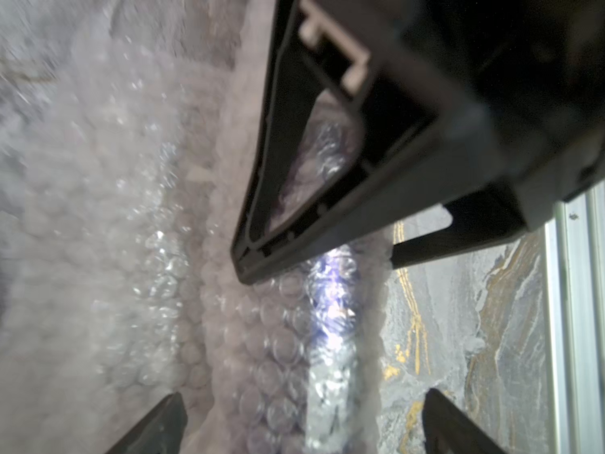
- Identify whether the bubble wrap at [100, 339] is left or right of the gripper in the image.
- Left.
- What forward advance puts the fingertips level with the bubble wrap at [100, 339]?
- 0.029 meters.
